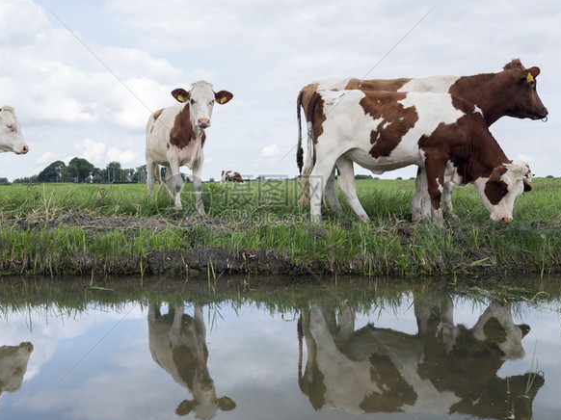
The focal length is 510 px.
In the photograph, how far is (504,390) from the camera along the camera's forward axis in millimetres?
2657

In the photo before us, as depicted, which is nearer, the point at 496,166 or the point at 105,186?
the point at 496,166

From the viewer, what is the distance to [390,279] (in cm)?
542

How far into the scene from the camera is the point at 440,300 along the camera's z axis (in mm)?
4541

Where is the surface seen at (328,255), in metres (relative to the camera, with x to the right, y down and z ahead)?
(0.52, 0.51, 5.68)

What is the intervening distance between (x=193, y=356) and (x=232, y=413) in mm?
795

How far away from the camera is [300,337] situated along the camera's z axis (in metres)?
3.44

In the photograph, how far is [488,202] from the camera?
6.95 m

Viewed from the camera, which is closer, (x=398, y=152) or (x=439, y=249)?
(x=439, y=249)

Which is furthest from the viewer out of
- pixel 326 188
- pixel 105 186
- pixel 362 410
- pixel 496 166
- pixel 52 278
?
pixel 105 186

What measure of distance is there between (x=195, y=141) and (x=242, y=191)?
6.25ft

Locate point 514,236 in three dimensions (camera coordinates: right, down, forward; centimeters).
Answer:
(282, 32, 636)

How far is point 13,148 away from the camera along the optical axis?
8.57m

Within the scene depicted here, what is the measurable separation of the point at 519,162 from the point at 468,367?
4.52m

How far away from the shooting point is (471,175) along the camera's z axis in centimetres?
715

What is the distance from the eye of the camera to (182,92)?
8.43 metres

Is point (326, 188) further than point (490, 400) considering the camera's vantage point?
Yes

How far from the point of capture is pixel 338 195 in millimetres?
10553

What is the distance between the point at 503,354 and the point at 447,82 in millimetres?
6281

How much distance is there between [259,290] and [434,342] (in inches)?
75.2

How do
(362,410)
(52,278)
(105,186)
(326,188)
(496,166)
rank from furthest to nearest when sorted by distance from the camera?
(105,186) → (326,188) → (496,166) → (52,278) → (362,410)

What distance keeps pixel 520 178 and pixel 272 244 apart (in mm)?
3365

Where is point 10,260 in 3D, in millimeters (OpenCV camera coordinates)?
(-2983, 560, 5371)
